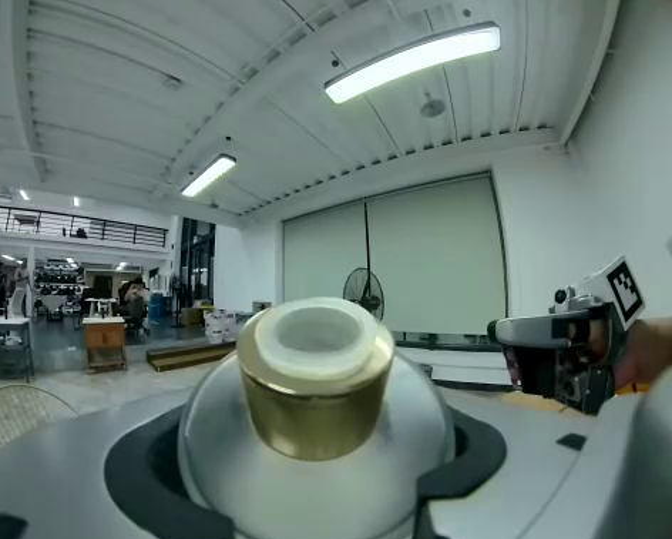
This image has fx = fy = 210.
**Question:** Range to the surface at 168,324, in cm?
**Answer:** Roughly 470.6 cm from the viewpoint.

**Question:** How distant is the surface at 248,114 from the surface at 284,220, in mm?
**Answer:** About 2427 mm.

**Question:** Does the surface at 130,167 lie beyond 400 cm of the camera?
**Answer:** No

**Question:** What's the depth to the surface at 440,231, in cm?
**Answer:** Around 268.5 cm.

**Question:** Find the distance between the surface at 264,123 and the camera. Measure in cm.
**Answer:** Maybe 189.0 cm.

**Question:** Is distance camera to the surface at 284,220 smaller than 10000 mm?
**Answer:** Yes

